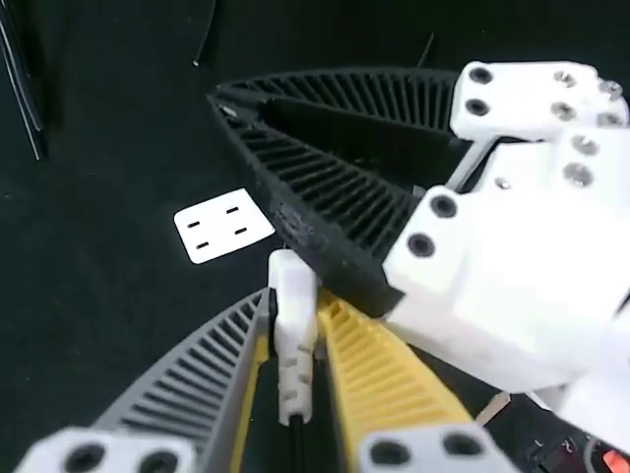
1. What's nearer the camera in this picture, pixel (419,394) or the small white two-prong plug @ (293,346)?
pixel (419,394)
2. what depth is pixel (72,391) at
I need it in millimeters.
approx. 271 millimeters
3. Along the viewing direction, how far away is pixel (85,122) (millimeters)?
approx. 276 millimeters
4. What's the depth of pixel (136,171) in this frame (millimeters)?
approx. 275 millimeters
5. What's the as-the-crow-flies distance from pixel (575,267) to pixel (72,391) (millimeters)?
approx. 280 millimeters
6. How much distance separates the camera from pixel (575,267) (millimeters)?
approx. 89 millimeters
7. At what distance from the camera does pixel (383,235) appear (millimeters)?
approx. 103 millimeters
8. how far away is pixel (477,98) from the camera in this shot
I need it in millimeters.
approx. 119 millimeters
